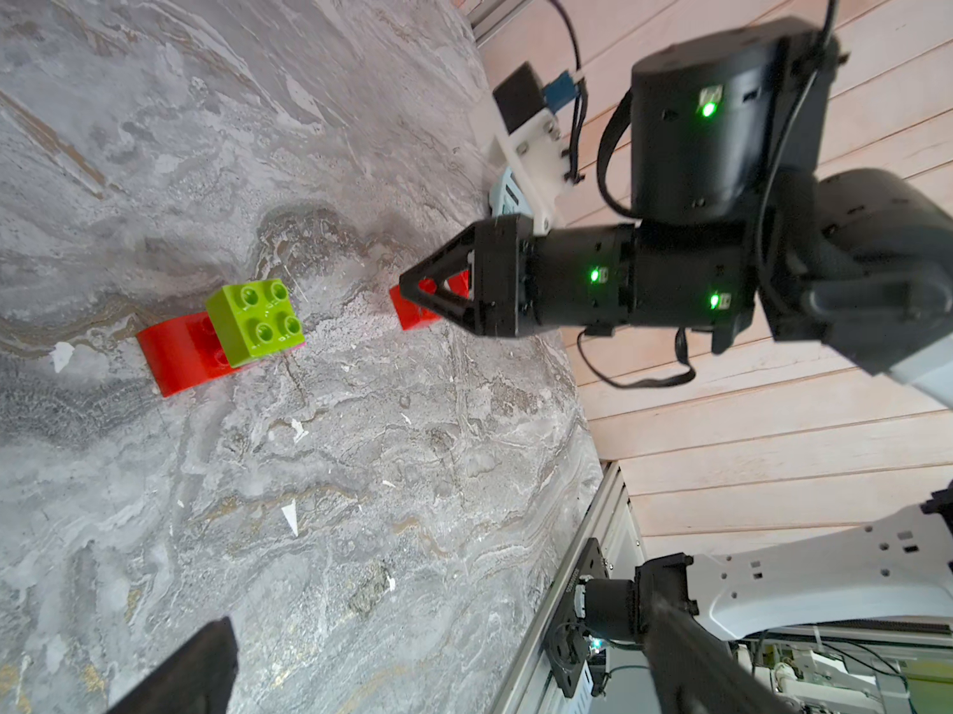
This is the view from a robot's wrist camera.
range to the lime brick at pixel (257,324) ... 19.1 cm
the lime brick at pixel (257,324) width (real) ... 3.5 cm
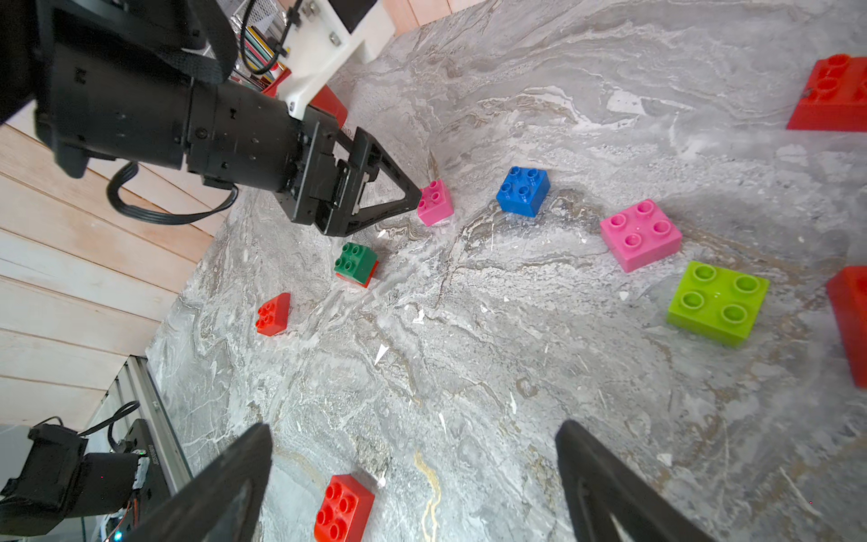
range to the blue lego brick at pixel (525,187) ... 25.1 cm
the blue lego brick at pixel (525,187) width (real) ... 3.5 cm
